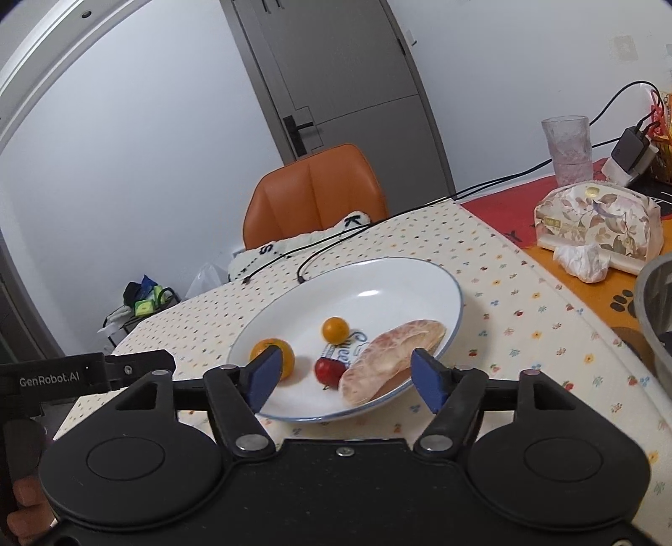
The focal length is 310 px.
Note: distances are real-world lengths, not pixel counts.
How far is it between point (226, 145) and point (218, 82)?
38.3 cm

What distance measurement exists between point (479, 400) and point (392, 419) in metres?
0.133

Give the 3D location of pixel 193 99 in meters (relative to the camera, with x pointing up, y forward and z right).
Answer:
(1.004, 1.413, -0.852)

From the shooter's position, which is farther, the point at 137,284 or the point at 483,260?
the point at 137,284

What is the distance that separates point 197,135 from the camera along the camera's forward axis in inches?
59.07

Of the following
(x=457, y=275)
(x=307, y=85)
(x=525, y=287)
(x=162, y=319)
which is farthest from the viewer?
(x=307, y=85)

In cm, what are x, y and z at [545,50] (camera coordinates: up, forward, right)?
(60.9, 53.9, 53.6)

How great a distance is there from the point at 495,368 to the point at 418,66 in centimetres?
172.9

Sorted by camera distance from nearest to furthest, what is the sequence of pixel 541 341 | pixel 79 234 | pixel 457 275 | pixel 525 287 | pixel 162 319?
1. pixel 541 341
2. pixel 525 287
3. pixel 457 275
4. pixel 162 319
5. pixel 79 234

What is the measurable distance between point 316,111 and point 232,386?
1.696m

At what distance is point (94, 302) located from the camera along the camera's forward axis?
5.994 ft

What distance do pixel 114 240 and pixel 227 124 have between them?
1.078m

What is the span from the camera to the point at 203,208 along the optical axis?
5.479 ft

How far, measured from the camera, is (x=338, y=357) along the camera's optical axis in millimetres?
263

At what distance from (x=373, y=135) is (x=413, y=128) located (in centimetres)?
23.2

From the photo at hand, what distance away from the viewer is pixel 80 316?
1.856 meters

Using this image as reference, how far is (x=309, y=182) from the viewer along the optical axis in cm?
92.2

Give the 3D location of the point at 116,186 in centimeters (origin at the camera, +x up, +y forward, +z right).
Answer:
(57.9, 154.1, -145.1)

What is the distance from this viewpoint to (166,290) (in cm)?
175.9

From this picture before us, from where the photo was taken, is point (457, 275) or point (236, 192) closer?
point (457, 275)

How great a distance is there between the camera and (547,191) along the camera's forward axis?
16.94 inches

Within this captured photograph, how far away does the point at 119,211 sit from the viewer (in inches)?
63.13

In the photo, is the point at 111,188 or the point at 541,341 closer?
the point at 541,341
